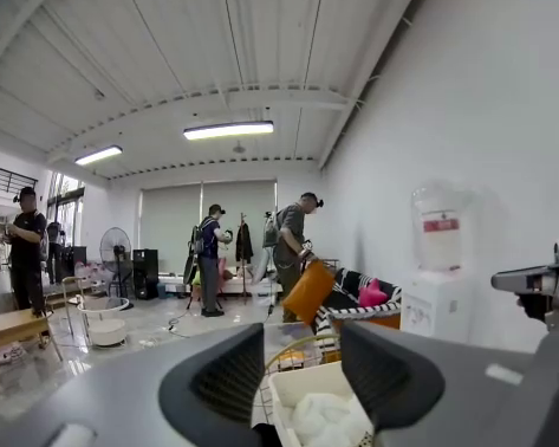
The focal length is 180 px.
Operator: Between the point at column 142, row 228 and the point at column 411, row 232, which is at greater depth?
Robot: the point at column 142, row 228
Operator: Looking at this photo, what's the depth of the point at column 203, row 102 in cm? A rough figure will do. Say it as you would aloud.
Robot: one hundred ninety-six centimetres
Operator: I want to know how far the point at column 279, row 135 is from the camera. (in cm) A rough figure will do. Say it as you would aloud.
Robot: two hundred ninety-one centimetres
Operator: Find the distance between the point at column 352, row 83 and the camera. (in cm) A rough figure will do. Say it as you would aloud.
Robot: one hundred sixty-one centimetres
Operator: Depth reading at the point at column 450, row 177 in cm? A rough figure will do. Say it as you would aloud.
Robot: seventy-five centimetres
